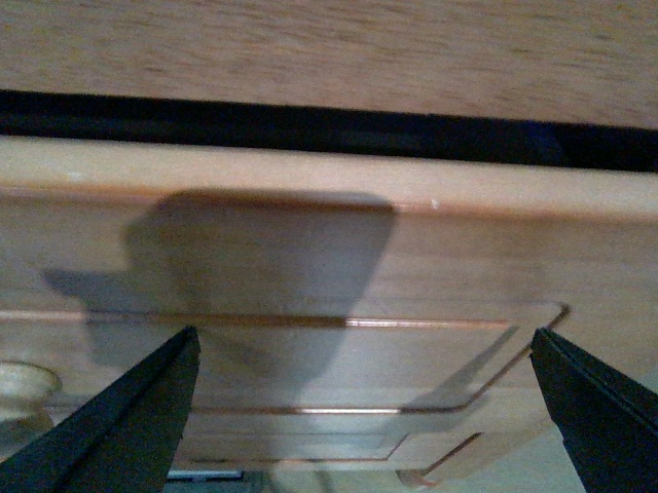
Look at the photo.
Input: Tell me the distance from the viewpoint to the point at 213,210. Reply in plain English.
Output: Looking through the camera, the point at 213,210 is about 7.1 cm away.
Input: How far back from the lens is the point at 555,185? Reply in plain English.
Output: In camera coordinates, the point at 555,185 has a depth of 7.5 cm.
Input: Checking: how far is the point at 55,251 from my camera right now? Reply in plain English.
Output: The image puts the point at 55,251 at a depth of 7.8 cm.
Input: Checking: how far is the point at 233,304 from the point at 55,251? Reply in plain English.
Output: Measured in 3D, the distance from the point at 233,304 to the point at 55,251 is 3.7 cm.
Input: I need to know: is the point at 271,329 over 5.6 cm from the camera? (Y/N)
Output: Y
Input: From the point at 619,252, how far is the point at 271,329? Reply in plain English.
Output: Measured in 3D, the distance from the point at 619,252 to the point at 271,329 is 8.0 cm.
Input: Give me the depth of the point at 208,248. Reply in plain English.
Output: The z-distance from the camera to the point at 208,248 is 7.9 cm.
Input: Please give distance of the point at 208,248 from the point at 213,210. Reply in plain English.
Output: The distance separating the point at 208,248 and the point at 213,210 is roughly 1.1 cm.
